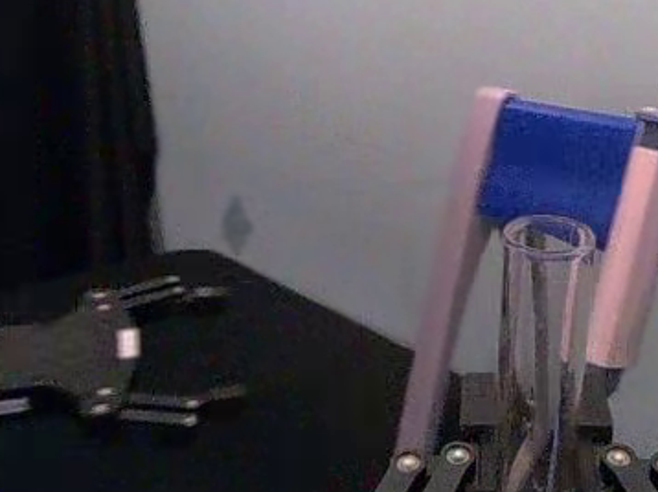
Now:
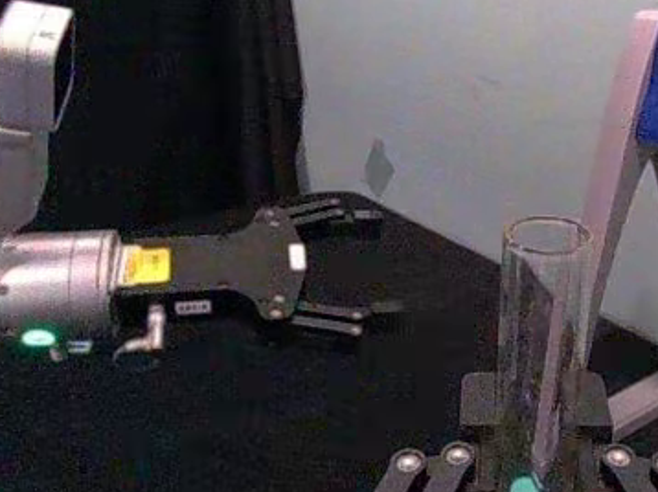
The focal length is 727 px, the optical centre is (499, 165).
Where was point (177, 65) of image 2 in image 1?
[11, 118]
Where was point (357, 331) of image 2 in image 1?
[192, 421]
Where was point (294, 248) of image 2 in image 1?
[126, 334]
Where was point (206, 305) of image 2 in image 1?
[21, 403]
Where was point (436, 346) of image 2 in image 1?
[288, 420]
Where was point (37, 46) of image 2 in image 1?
out of view
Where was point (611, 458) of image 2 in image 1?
on the gripper
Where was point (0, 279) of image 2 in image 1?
out of view
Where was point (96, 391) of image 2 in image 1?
out of view
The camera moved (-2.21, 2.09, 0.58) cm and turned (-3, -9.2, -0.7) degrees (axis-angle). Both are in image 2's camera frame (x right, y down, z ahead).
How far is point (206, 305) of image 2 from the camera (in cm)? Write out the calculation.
Match in image 1: (21, 403)
Lens distortion: too large to triangulate
Estimated depth ≈ 38.8 cm
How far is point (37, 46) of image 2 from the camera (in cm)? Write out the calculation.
Match in image 1: out of view, so can't triangulate
Estimated depth ≈ 28.4 cm
